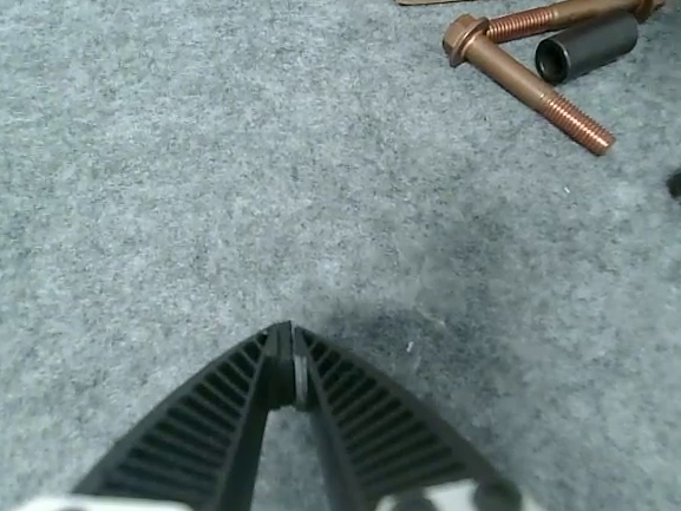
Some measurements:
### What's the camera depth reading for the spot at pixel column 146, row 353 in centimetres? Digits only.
16.7

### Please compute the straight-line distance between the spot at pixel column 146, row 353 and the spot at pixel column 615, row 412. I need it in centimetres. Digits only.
14.2

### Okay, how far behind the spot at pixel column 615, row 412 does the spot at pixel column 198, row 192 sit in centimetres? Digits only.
3.1

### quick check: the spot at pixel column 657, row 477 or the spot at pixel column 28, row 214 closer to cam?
spot at pixel column 657, row 477

